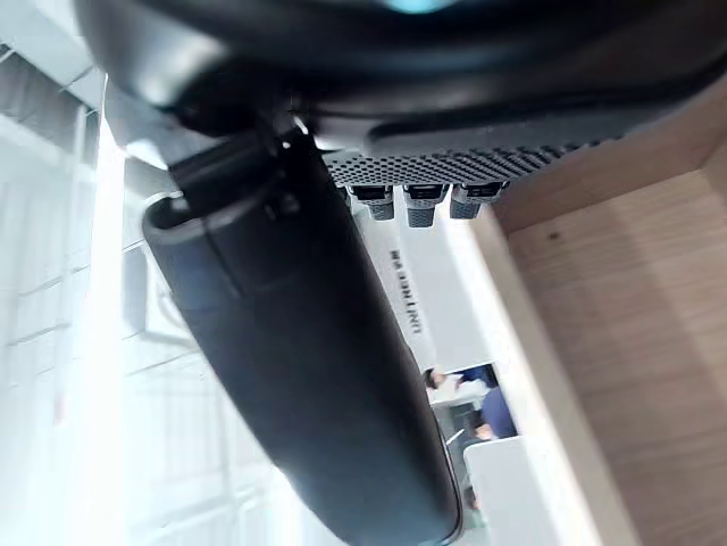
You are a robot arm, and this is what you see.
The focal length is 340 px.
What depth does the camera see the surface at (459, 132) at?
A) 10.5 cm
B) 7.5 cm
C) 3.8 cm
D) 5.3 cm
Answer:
D) 5.3 cm
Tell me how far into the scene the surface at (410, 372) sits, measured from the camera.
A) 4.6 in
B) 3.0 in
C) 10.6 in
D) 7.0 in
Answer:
B) 3.0 in
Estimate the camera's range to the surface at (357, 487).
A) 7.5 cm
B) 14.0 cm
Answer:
A) 7.5 cm
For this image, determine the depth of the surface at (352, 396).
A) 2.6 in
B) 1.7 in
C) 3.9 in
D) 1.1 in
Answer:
A) 2.6 in
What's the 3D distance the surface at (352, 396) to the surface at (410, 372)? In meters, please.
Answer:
0.016 m
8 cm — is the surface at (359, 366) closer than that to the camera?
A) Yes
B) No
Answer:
A) Yes
